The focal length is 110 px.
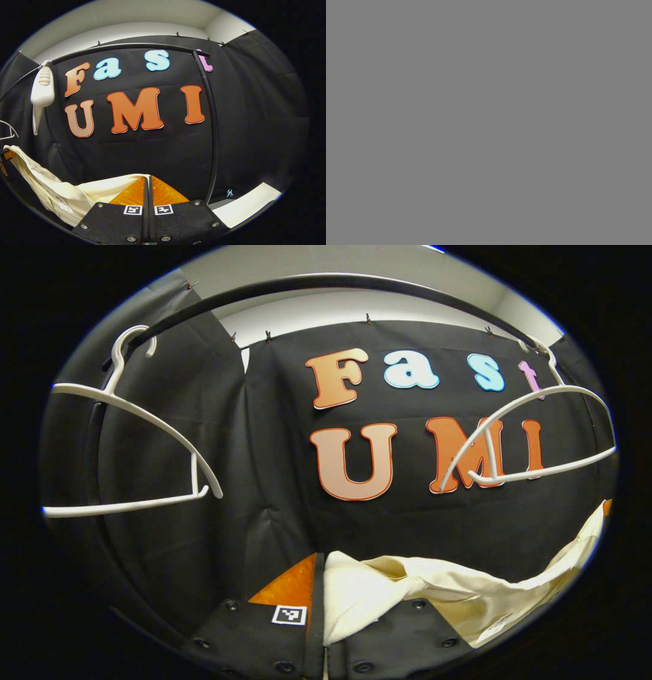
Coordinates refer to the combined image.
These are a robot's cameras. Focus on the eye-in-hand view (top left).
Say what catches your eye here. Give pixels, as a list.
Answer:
- white strip (247, 204)
- rail (132, 45)
- bare hanger (42, 89)

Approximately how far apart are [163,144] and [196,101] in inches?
18.79

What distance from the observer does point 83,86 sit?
709 millimetres

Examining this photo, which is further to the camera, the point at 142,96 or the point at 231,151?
the point at 231,151

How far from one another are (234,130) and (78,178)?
1731 mm

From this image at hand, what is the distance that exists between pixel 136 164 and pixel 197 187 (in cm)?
67.0

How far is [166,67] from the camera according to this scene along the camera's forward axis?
819mm

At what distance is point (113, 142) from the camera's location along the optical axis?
2.529 feet

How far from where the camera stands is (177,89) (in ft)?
2.714

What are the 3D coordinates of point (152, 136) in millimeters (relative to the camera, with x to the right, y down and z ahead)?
(-76, 117, 802)

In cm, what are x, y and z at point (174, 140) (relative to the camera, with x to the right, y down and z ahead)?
(8.7, 15.8, 82.4)

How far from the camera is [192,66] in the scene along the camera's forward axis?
0.849 metres

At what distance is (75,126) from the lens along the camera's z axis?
0.718 metres

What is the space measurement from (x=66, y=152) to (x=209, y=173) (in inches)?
57.26

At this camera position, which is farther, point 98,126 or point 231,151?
point 231,151

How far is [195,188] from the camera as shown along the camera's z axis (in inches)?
33.91

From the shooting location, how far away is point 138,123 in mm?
787

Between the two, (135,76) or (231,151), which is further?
(231,151)
